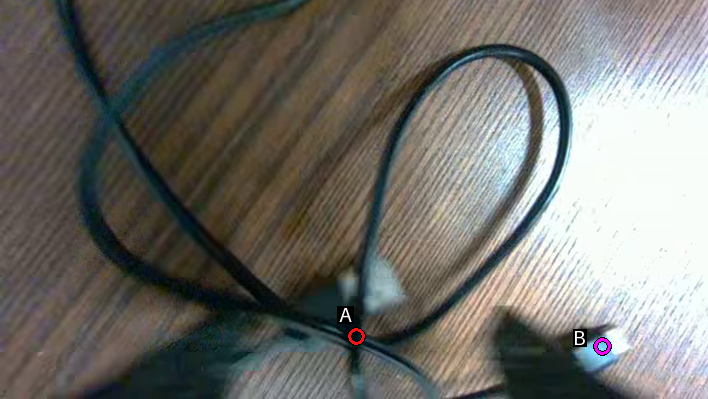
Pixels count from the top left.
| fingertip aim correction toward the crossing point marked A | left by 0.4 cm, down by 1.4 cm |
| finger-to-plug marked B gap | 8.2 cm |
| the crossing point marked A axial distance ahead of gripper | 0.8 cm |
